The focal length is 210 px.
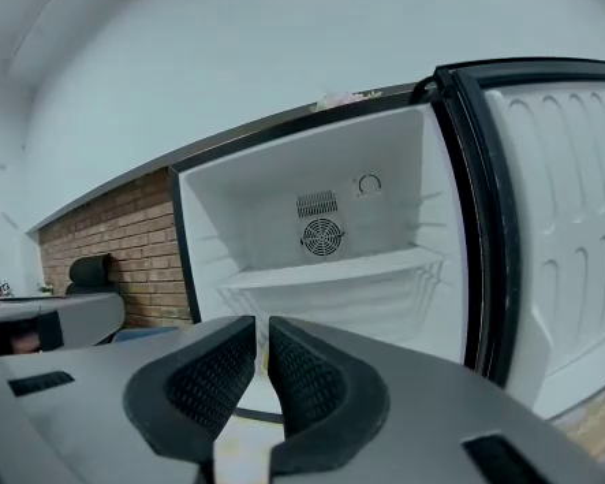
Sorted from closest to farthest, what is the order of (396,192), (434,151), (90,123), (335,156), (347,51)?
(434,151) → (335,156) → (396,192) → (347,51) → (90,123)

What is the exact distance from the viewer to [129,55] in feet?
1.866

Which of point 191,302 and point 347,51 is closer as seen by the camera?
point 191,302

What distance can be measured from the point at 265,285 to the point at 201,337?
24.7 centimetres

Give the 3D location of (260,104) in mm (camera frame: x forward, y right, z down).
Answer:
(547, -119, -425)

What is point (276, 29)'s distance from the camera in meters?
0.503

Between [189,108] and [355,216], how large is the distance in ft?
2.207

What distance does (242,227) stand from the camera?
466 millimetres

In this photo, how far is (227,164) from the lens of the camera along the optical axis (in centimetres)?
28.6

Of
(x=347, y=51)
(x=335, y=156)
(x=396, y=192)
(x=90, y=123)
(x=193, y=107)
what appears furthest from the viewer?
(x=90, y=123)

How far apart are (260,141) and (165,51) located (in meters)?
0.911

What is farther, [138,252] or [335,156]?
[138,252]

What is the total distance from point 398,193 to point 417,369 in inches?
16.11

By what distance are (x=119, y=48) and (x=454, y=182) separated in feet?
5.204

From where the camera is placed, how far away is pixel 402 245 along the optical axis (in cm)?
44.2

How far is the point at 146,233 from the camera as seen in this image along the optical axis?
2.658ft

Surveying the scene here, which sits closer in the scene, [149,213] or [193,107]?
[193,107]

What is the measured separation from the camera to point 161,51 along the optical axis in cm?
55.2

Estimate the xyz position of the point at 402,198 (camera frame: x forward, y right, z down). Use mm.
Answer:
(400, 201, -81)

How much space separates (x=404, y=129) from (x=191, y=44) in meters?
0.910

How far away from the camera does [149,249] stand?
81.7 centimetres

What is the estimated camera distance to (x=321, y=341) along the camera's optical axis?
0.085m

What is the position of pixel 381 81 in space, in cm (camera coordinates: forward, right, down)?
(49.7, 25.2, -45.5)
